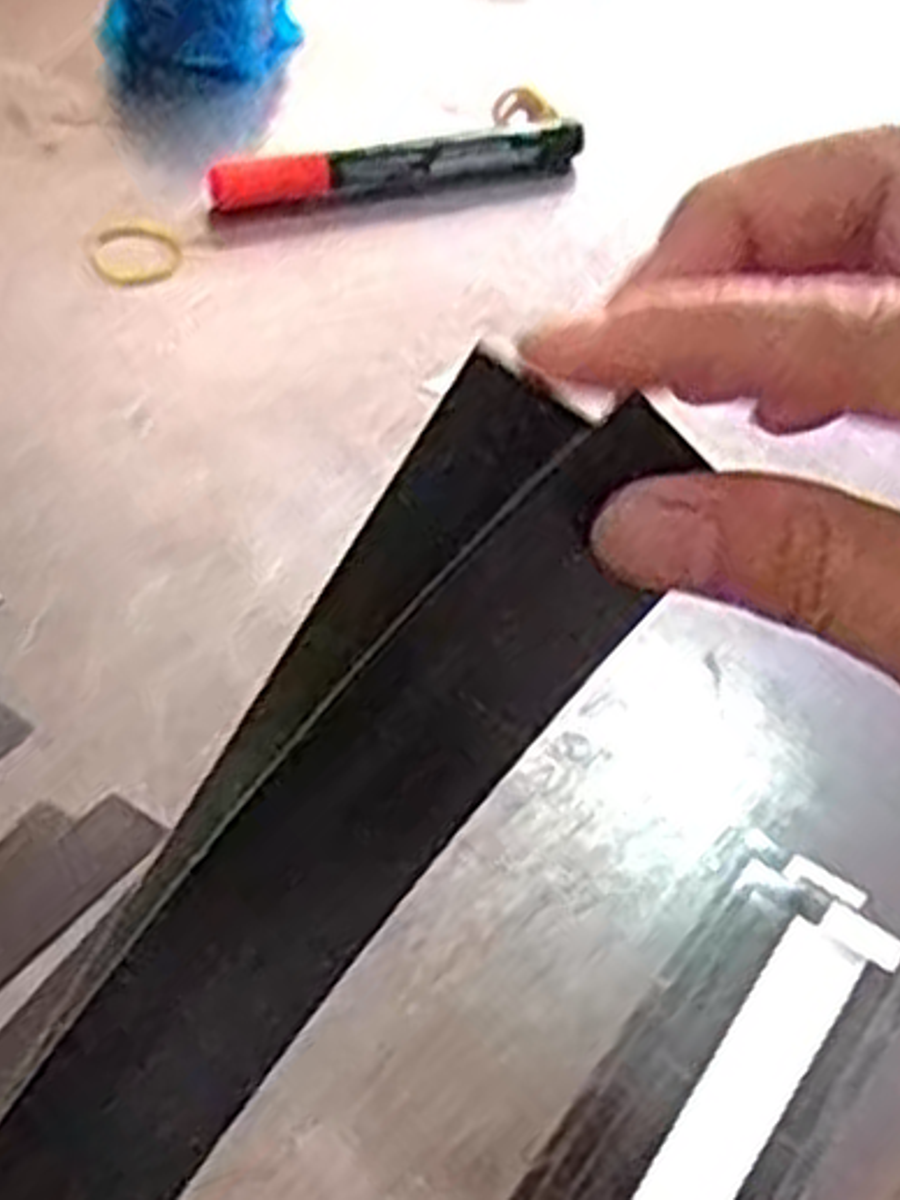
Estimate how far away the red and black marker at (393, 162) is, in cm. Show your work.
Edge pixels: (208, 191), (584, 145)
Real span across the view ≈ 12.9 cm
Apparent span = √((584 − 208)² + (191 − 145)²) = 379 px
Focal length ≈ 1600 px
Depth = focal length × real span / apparent span = 1600 × 12.9 / 379 = 54.5 cm
